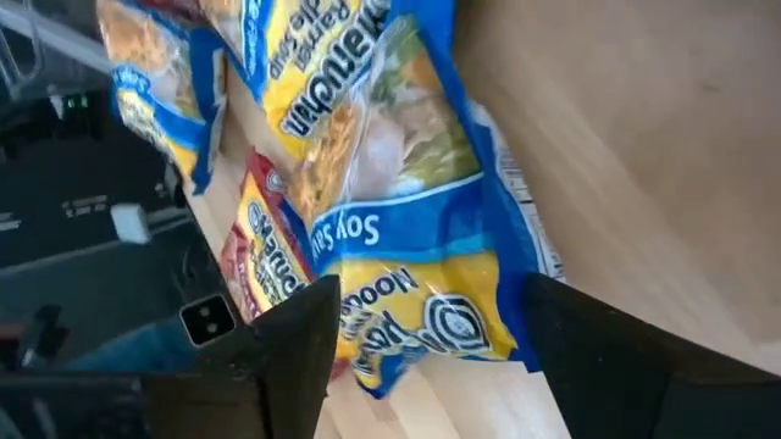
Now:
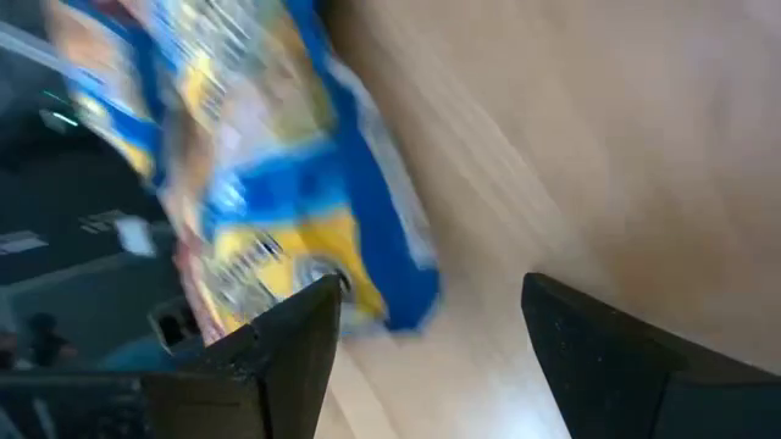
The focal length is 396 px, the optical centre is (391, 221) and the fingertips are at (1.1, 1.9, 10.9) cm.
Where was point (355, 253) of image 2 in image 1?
[492, 295]
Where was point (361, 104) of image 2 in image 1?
[496, 143]
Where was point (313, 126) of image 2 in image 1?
[452, 163]
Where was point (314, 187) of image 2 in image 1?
[457, 222]
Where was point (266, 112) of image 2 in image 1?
[397, 142]
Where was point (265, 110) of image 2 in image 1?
[396, 140]
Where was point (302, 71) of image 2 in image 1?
[442, 110]
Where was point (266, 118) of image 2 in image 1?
[397, 149]
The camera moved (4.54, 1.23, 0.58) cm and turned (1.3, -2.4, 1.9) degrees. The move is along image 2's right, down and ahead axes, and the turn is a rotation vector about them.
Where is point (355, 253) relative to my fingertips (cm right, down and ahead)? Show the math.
Match in image 1: (492, 295)
Lens distortion: small
With the camera's turn undone = (492, 295) rotated by (-1.3, 2.4, -1.9) degrees = (513, 302)
Shift in x = 513 - 355 = 158 px
Pixels from centre = 513 - 391 = 122 px
Depth = (focal length × move right - pixels from centre × move ahead) / shift = (396 × 4.54 - 122 × 0.58) / 158 = (1797.84 - 70.76) / 158 = 1727.08 / 158 = 10.9 cm
Right of the camera = (x - centre x) × depth / focal length = (355 - 391) × 10.9 / 396 = -1.0 cm
Down from the camera = (y - centre y) × depth / focal length = (253 - 221) × 10.9 / 396 = 0.9 cm
From the fingertips = (right, down, depth) - fingertips = (-1.0, 0.9, 10.9) - (1.1, 1.9, 10.9) = (-2.1, -1.0, 0.0) cm
If I closed now, would that point be between the fingertips? maybe
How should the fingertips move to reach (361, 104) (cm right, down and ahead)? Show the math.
Match in image 1: (496, 143)
Lens distortion: small
With the camera's turn undone = (496, 143) rotated by (-1.3, 2.4, -1.9) degrees = (511, 148)
Shift in x = 511 - 361 = 150 px
Pixels from centre = 511 - 391 = 120 px
Depth = (focal length × move right - pixels from centre × move ahead) / shift = (396 × 4.54 - 120 × 0.58) / 150 = (1797.84 - 69.6) / 150 = 1728.24 / 150 = 11.5 cm
Right of the camera = (x - centre x) × depth / focal length = (361 - 391) × 11.5 / 396 = -0.9 cm
Down from the camera = (y - centre y) × depth / focal length = (104 - 221) × 11.5 / 396 = -3.4 cm
From the fingertips = (right, down, depth) - fingertips = (-0.9, -3.4, 11.5) - (1.1, 1.9, 10.9) = (-2.0, -5.3, 0.6) cm
If I closed now, would that point be between the fingertips? no
